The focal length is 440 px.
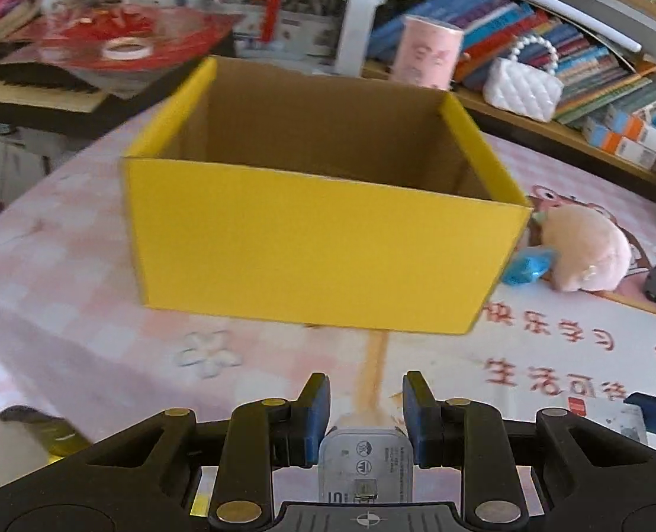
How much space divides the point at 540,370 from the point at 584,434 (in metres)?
0.261

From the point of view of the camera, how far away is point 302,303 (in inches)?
11.59

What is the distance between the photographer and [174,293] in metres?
0.287

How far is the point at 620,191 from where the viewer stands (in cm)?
63.7

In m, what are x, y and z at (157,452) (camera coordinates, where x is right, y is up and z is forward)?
(-0.034, -0.036, 0.076)

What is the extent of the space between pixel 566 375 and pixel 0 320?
44.9 cm

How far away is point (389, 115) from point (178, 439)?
398 millimetres

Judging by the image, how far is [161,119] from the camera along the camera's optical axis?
10.35 inches

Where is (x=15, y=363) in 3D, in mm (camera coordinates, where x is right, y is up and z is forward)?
(-219, -65, 245)

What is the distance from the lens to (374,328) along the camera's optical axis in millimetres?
317

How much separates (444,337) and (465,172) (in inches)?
5.40

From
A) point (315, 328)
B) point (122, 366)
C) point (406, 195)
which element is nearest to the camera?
point (406, 195)

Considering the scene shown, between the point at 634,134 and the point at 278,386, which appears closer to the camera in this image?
the point at 278,386

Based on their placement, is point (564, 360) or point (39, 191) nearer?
point (564, 360)

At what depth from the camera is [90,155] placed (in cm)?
44.1

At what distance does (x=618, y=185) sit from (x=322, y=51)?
2.106 feet

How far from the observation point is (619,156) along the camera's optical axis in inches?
25.95

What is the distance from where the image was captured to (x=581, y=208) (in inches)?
15.33

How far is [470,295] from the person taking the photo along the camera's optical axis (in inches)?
11.61

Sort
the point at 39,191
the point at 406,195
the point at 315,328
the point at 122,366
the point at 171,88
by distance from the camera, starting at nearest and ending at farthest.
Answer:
the point at 406,195
the point at 122,366
the point at 315,328
the point at 39,191
the point at 171,88

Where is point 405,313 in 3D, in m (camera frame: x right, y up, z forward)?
(0.054, -0.033, 0.305)

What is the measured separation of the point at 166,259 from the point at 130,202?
4.6 centimetres
